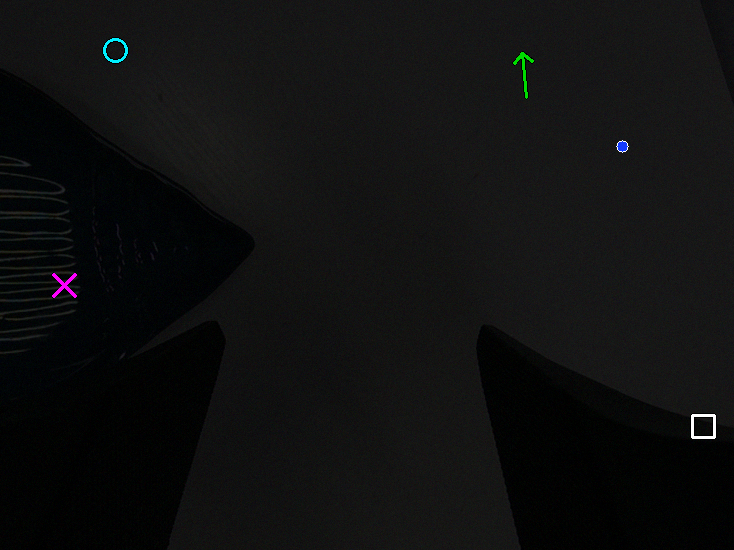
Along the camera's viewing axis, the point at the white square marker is 2.8 in out.
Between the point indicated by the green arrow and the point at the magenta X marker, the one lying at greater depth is the point indicated by the green arrow.
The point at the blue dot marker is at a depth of 13.8 in.
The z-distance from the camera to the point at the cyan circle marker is 8.8 in.
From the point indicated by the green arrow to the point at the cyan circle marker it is 10.0 in.
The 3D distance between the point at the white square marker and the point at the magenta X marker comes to 9.6 in.
